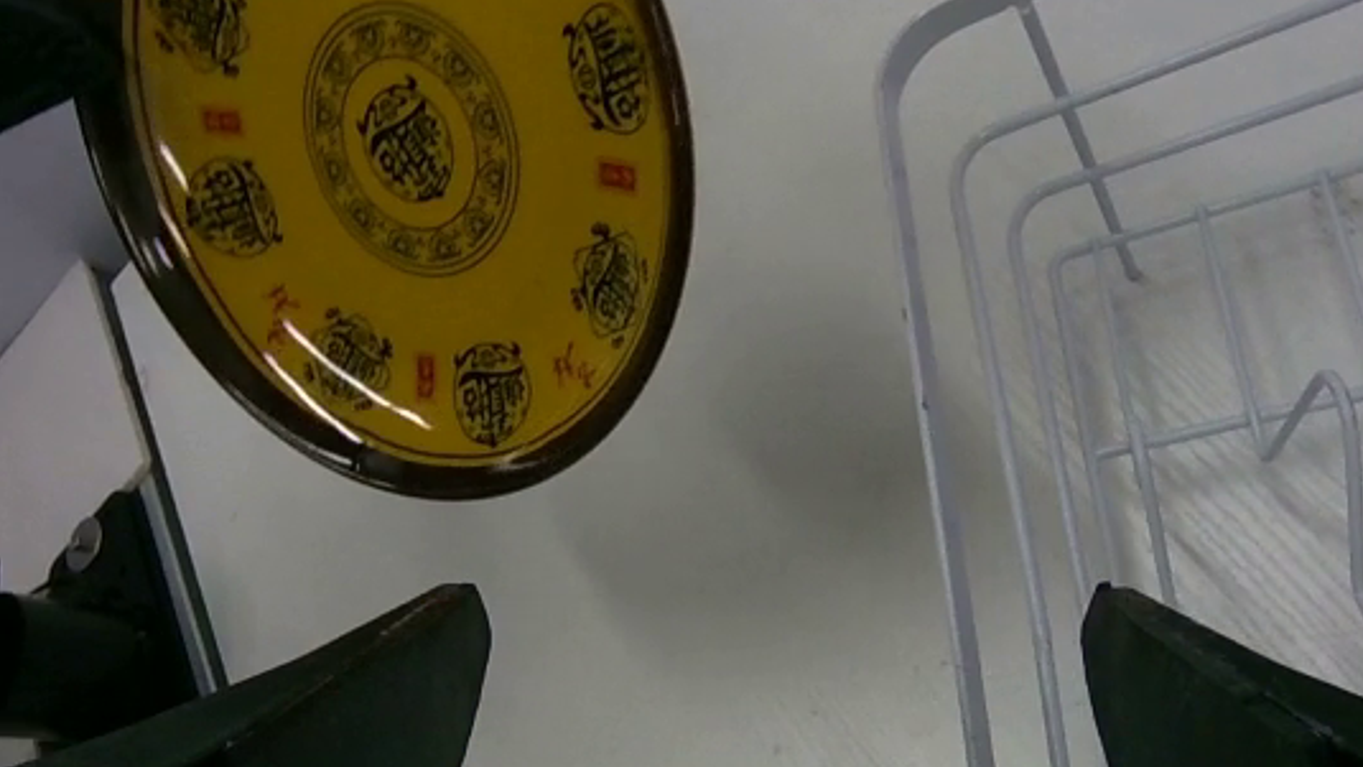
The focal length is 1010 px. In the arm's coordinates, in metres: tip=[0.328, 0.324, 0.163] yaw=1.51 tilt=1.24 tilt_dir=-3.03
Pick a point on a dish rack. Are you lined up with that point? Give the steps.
Dish rack: pixel (1203, 439)
Going straight down, the gripper lands at: (1034, 709)
Offset right in the image: about 0.054 m
Offset up in the image: about 0.069 m
Image right, in the arm's axes = (cos(yaw), sin(yaw)) = (cos(1.51), sin(1.51)) = (0.061, 0.998)
Image up, in the arm's axes = (-sin(yaw), cos(yaw)) = (-0.998, 0.061)
Move = offset right * image right + offset up * image up = 0.054 * (0.061, 0.998) + 0.069 * (-0.998, 0.061) = (-0.066, 0.058) m
Target = tip + move = (0.328, 0.324) + (-0.066, 0.058) = (0.262, 0.382) m
Distance to move = sqrt((-0.066)^2 + 0.058^2) = 0.088 m
Lined up (within 0.02 m)? 0.088 >= 0.02, so no
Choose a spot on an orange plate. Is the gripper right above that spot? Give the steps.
Orange plate: pixel (388, 141)
Going straight down, the gripper lands at: (1034, 709)
Offset right in the image: about -0.084 m
Offset up in the image: about 0.103 m
Image right, in the arm's axes = (cos(yaw), sin(yaw)) = (cos(1.51), sin(1.51)) = (0.061, 0.998)
Image up, in the arm's axes = (-sin(yaw), cos(yaw)) = (-0.998, 0.061)
Move = offset right * image right + offset up * image up = -0.084 * (0.061, 0.998) + 0.103 * (-0.998, 0.061) = (-0.108, -0.078) m
Target = tip + move = (0.328, 0.324) + (-0.108, -0.078) = (0.220, 0.246) m
Distance to move = sqrt((-0.108)^2 + (-0.078)^2) = 0.133 m
Lined up (within 0.02 m)? 0.133 >= 0.02, so no
